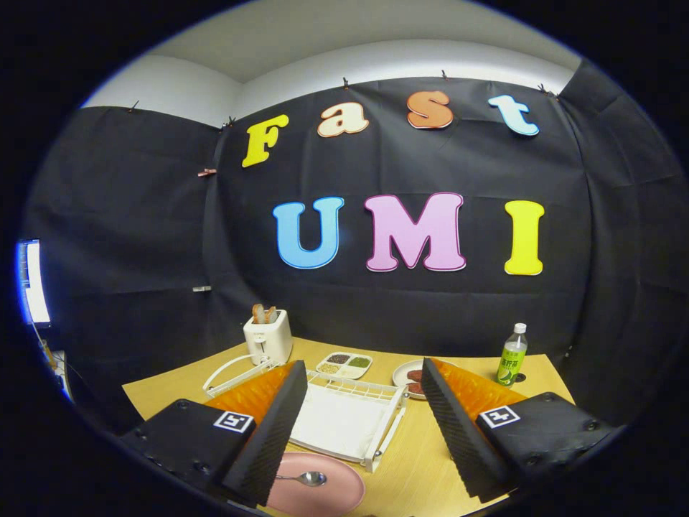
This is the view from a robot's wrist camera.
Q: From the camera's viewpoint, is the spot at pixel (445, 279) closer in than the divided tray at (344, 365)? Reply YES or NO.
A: NO.
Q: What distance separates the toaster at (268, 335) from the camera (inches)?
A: Somewhere near 24.8 in.
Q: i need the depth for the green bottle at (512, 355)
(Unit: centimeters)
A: The depth is 39.3 cm.
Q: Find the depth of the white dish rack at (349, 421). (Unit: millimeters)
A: 383 mm, roughly.
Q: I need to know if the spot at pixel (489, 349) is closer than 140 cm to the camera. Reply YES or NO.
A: YES.
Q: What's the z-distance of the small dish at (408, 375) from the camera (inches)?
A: Its depth is about 21.9 in.
